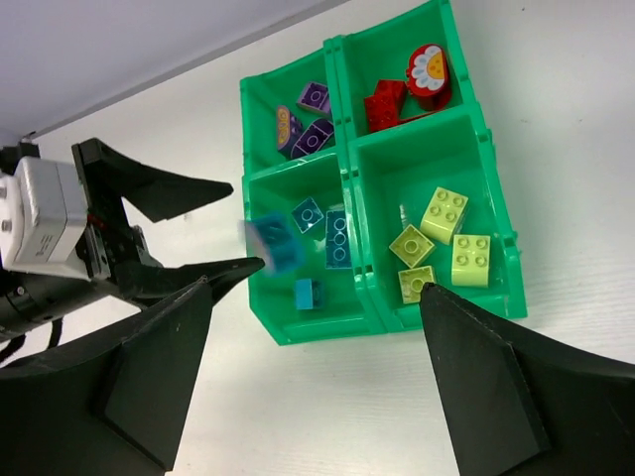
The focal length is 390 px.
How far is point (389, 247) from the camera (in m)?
0.38
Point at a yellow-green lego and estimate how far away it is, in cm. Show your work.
Pixel: (442, 222)
Edge pixels: (435, 238), (453, 193)
Size in the image = √((453 − 435)² + (238 − 193)²) = 48 px
Physical size ≈ 4.6 cm
Distance = focal length × physical size / size in the image = 390 × 4.6 / 48 = 37.4 cm
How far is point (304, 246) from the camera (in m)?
0.46
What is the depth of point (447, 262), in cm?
37.7
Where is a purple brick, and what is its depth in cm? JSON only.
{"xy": [314, 99], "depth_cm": 47.9}
